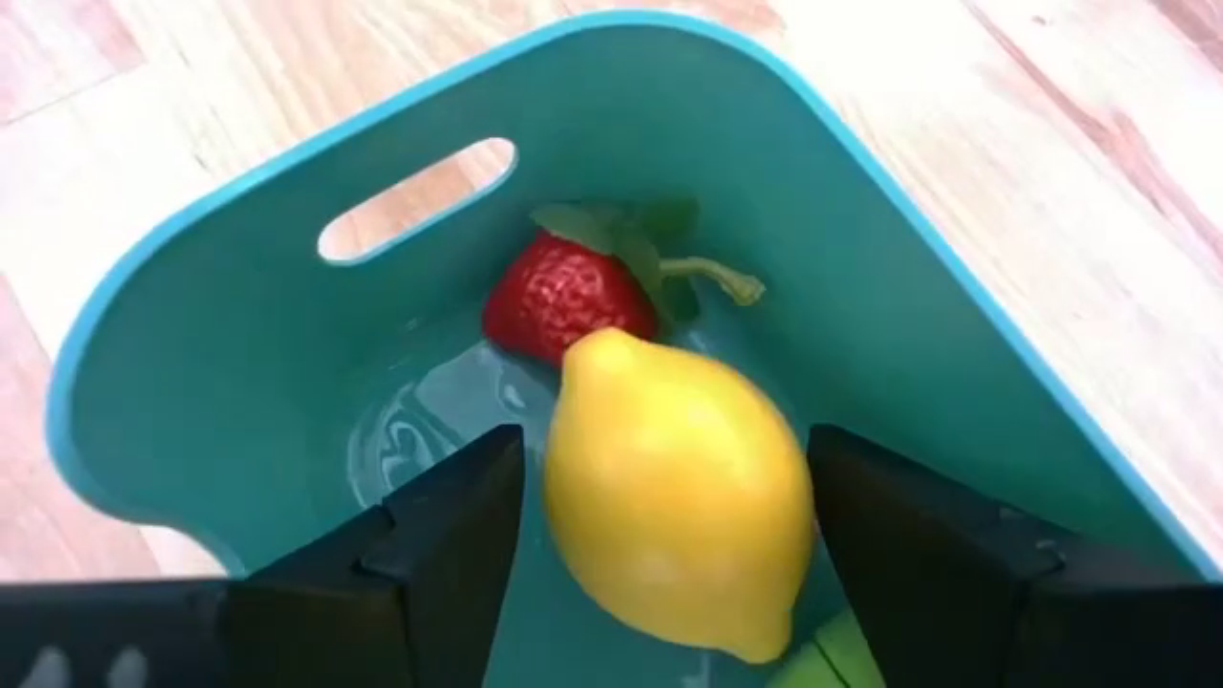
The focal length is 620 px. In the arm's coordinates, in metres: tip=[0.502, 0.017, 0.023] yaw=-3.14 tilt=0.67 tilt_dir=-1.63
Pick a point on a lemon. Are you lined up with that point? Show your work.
Lemon: at (673, 486)
Where the gripper would land if it went straight down: (673, 457)
Gap right in the picture: about -0.003 m
Gap up in the picture: about -0.006 m
Picture right, in the arm's axes = (cos(yaw), sin(yaw)) = (cos(-3.14), sin(-3.14)) = (-1.000, -0.002)
Picture up, in the arm's axes = (-sin(yaw), cos(yaw)) = (0.002, -1.000)
Move = gap right * picture right + gap up * picture up = -0.003 * (-1.000, -0.002) + (-0.006) * (0.002, -1.000) = (0.003, 0.006) m
Target = tip + move = (0.502, 0.017) + (0.003, 0.006) = (0.505, 0.023) m
Length of the move = sqrt(0.003^2 + 0.006^2) = 0.007 m
Lined up (within 0.02 m)? 0.007 < 0.02, so yes
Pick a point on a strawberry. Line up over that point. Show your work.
Strawberry: at (557, 297)
Where the gripper would land if it went straight down: (673, 457)
Gap right in the picture: about -0.022 m
Gap up in the picture: about 0.031 m
Picture right, in the arm's axes = (cos(yaw), sin(yaw)) = (cos(-3.14), sin(-3.14)) = (-1.000, -0.002)
Picture up, in the arm's axes = (-sin(yaw), cos(yaw)) = (0.002, -1.000)
Move = gap right * picture right + gap up * picture up = -0.022 * (-1.000, -0.002) + 0.031 * (0.002, -1.000) = (0.022, -0.031) m
Target = tip + move = (0.502, 0.017) + (0.022, -0.031) = (0.524, -0.014) m
Length of the move = sqrt(0.022^2 + (-0.031)^2) = 0.038 m
Lined up before the move (within 0.02 m)? 0.038 >= 0.02, so no
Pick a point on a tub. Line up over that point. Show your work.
Tub: at (211, 364)
Where the gripper would land if it went straight down: (673, 457)
Gap right in the picture: about -0.070 m
Gap up in the picture: about 0.010 m
Picture right, in the arm's axes = (cos(yaw), sin(yaw)) = (cos(-3.14), sin(-3.14)) = (-1.000, -0.002)
Picture up, in the arm's axes = (-sin(yaw), cos(yaw)) = (0.002, -1.000)
Move = gap right * picture right + gap up * picture up = -0.070 * (-1.000, -0.002) + 0.010 * (0.002, -1.000) = (0.070, -0.010) m
Target = tip + move = (0.502, 0.017) + (0.070, -0.010) = (0.572, 0.007) m
Length of the move = sqrt(0.070^2 + (-0.010)^2) = 0.071 m
Lined up before the move (within 0.02 m)? 0.071 >= 0.02, so no
